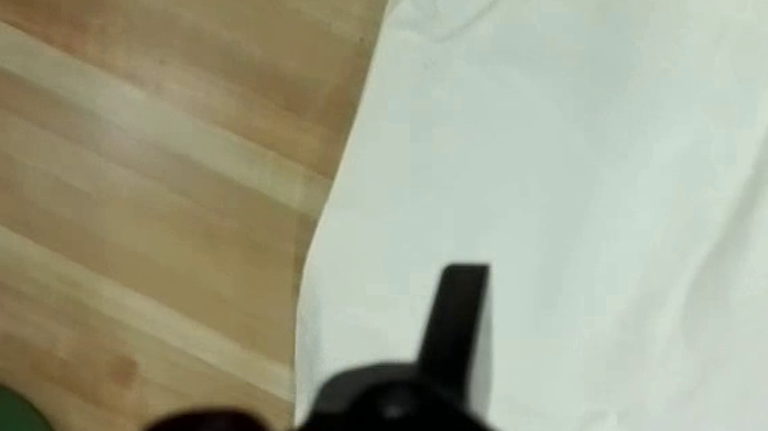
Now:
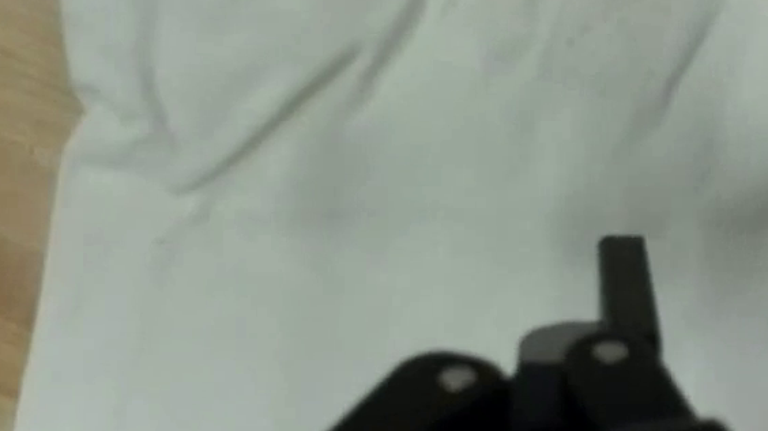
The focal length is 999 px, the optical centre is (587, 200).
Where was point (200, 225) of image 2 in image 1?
[443, 60]
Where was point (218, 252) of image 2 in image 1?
[451, 73]
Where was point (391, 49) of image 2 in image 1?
out of view
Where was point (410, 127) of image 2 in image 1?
[547, 13]
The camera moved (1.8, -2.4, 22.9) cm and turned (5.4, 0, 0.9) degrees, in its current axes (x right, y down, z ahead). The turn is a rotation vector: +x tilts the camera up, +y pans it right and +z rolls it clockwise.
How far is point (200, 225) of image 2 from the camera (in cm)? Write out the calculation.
Same point in image 1: (443, 60)
Lens distortion: small
Corrected for the turn = (443, 60) rotated by (-5.4, 0, -0.9) degrees = (443, 157)
Shift in x = 443 - 200 = 243 px
Pixels from centre = 443 - 587 = -144 px
Depth = (focal length * move right - pixels from centre * move ahead) / shift = (999 * 1.8 - (-144) * 22.9) / 243 = (1798.2 - (-3297.6)) / 243 = 5095.8 / 243 = 21.0 cm
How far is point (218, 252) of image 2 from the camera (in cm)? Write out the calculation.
Same point in image 1: (451, 73)
Lens distortion: small
Corrected for the turn = (451, 73) rotated by (-5.4, 0, -0.9) degrees = (451, 170)
Shift in x = 451 - 218 = 233 px
Pixels from centre = 451 - 587 = -136 px
Depth = (focal length * move right - pixels from centre * move ahead) / shift = (999 * 1.8 - (-136) * 22.9) / 233 = (1798.2 - (-3114.4)) / 233 = 4912.6 / 233 = 21.1 cm
